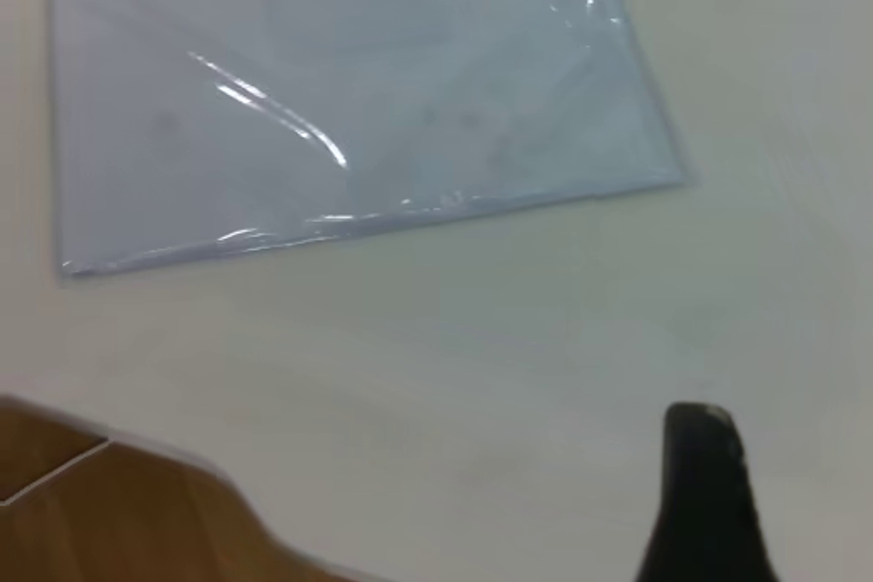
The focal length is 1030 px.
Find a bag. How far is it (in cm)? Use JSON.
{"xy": [340, 83], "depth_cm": 55.5}
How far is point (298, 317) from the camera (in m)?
0.49
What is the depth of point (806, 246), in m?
0.53
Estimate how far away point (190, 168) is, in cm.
52.3
